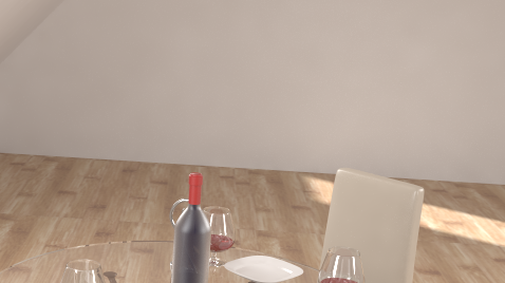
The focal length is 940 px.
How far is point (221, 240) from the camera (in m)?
3.080
